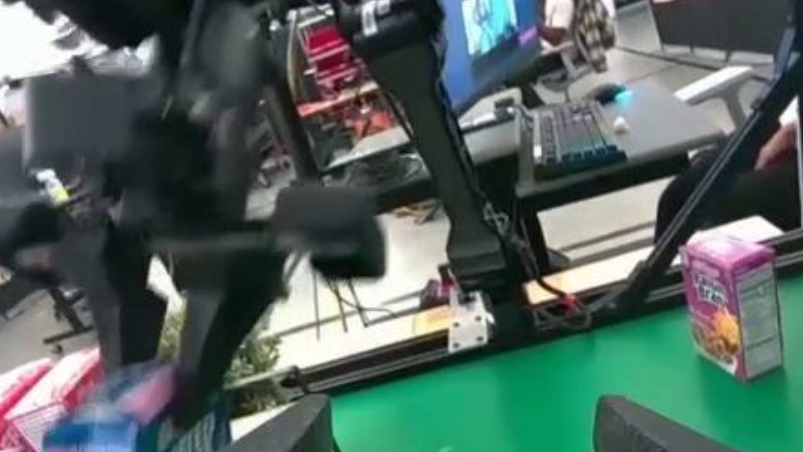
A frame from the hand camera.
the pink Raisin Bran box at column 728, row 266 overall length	131 mm
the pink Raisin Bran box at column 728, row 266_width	74 mm
